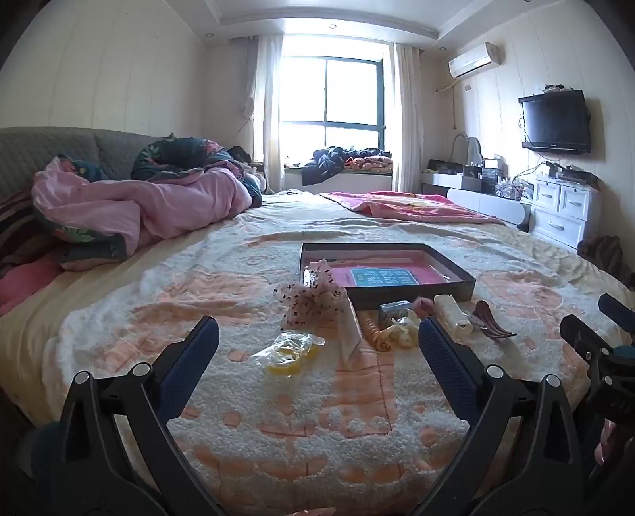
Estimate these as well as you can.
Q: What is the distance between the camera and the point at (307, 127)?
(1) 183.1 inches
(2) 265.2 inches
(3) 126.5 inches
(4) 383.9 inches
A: (3) 126.5 inches
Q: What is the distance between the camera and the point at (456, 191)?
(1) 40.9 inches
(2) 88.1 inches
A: (2) 88.1 inches
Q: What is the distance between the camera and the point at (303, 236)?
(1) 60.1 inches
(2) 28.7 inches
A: (2) 28.7 inches
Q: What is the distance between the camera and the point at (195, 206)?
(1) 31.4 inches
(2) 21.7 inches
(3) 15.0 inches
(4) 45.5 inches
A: (1) 31.4 inches
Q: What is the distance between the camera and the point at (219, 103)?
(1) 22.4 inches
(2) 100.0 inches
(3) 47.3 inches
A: (2) 100.0 inches
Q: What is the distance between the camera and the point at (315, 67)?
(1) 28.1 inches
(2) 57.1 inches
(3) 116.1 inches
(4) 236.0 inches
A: (3) 116.1 inches
